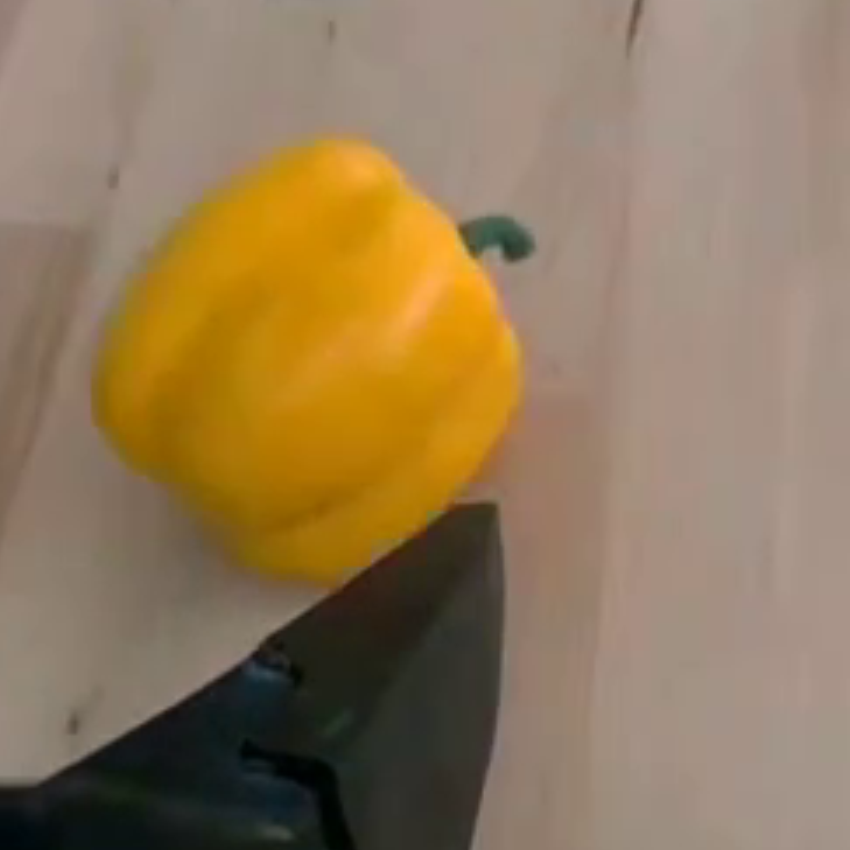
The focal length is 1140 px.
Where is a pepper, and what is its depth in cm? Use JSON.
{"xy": [309, 358], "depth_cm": 20.3}
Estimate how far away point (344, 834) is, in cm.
6.4
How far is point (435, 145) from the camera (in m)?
0.308
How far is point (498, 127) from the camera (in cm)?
31.0
